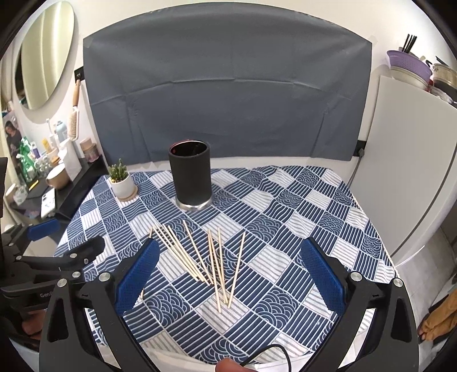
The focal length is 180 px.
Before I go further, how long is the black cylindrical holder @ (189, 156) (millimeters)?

195 mm

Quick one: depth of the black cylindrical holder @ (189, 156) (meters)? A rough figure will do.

0.39 m

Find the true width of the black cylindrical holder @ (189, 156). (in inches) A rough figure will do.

4 in

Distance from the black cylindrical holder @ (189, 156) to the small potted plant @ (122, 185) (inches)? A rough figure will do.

10 in

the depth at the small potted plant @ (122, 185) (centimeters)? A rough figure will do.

47 cm

